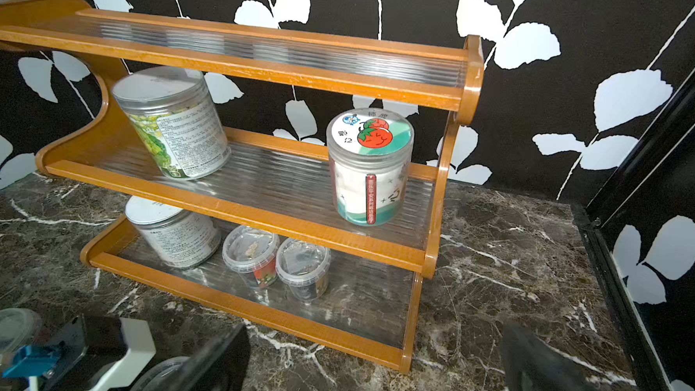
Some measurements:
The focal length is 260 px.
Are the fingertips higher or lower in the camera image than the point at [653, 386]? In the camera image, the fingertips appear higher than the point at [653, 386].
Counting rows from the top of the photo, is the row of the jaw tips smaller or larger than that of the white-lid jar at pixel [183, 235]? The row number is larger for the jaw tips.
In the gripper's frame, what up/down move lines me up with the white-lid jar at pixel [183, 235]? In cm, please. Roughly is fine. Go 12 cm down.
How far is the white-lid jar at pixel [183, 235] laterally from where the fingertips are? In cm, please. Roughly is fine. 26 cm left, more or less.
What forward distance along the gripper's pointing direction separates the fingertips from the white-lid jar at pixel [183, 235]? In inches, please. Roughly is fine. The white-lid jar at pixel [183, 235]: 9 in.
